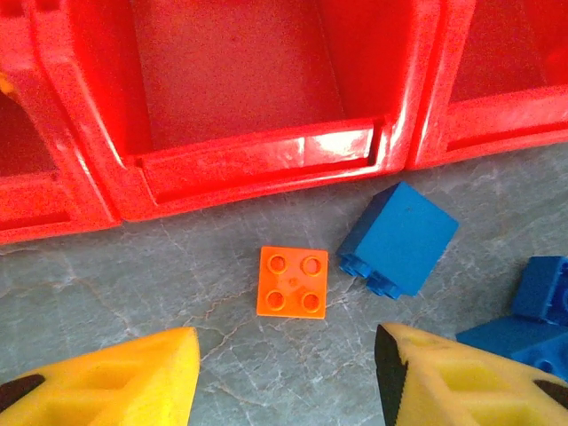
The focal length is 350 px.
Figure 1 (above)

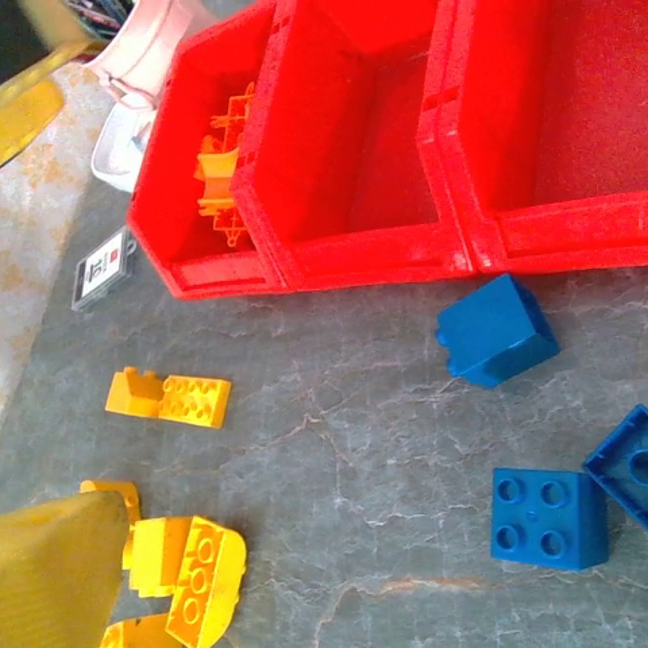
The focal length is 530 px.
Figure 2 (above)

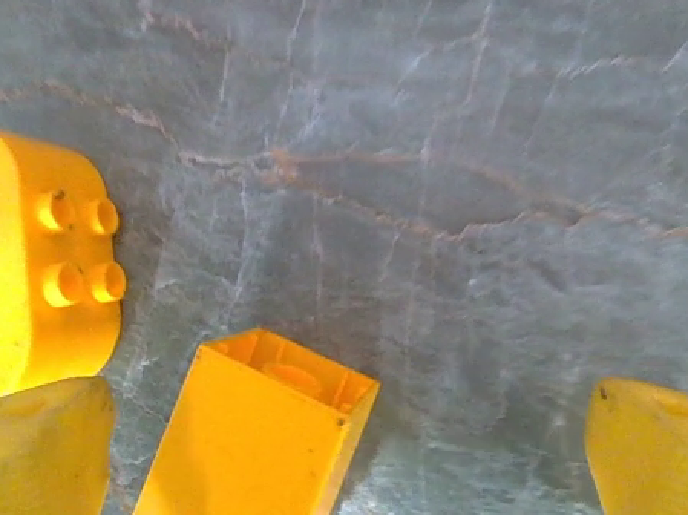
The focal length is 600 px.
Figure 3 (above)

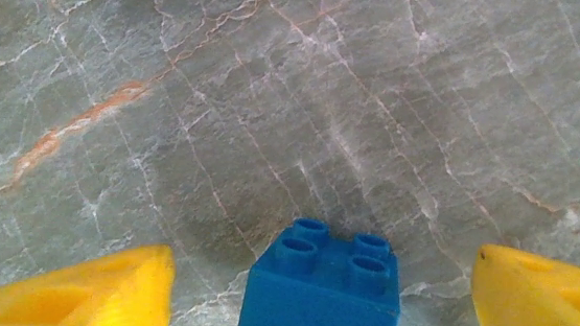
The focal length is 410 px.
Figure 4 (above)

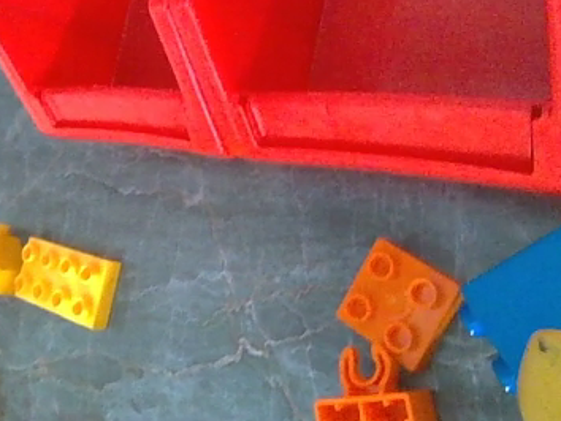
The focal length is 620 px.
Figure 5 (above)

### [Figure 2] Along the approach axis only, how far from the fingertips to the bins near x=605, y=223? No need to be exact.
Close to 5 in.

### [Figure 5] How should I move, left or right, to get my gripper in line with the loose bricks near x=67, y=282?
Pretty sure it's left.

